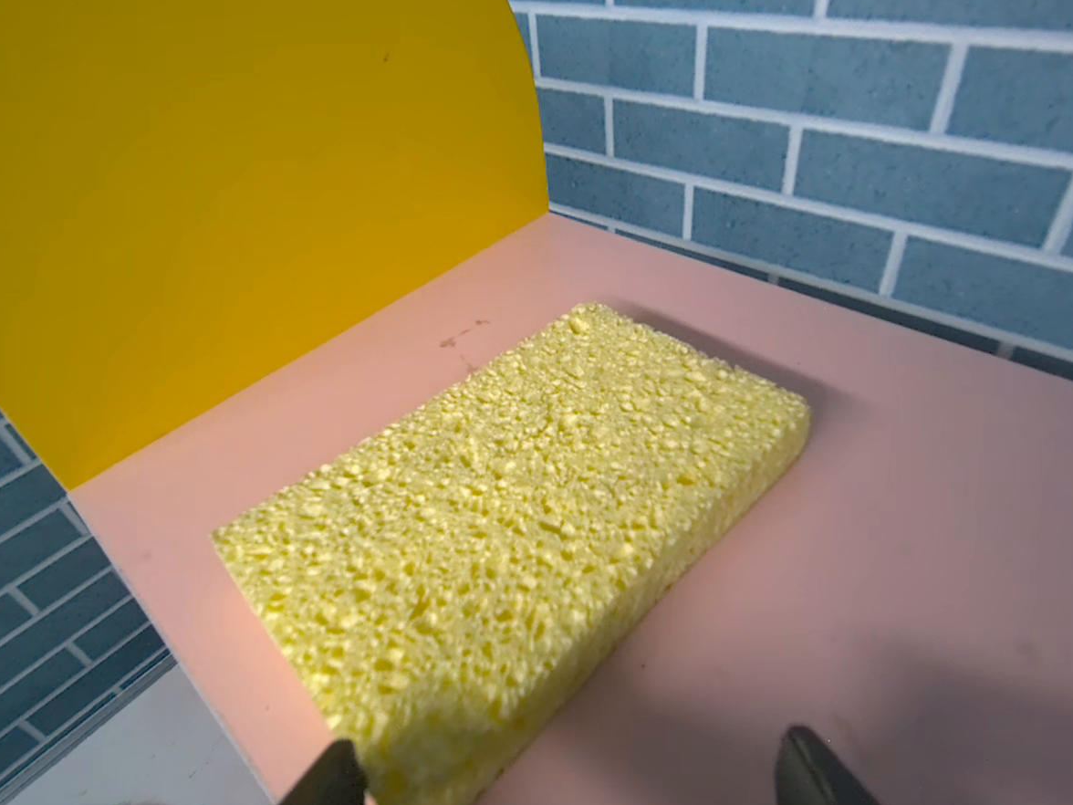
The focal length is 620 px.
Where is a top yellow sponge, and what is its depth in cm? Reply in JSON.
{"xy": [514, 560], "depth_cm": 12.6}
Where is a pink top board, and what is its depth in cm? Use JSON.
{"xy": [998, 597], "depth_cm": 12.8}
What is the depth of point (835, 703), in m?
0.115
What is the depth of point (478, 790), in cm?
10.6
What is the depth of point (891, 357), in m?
0.187
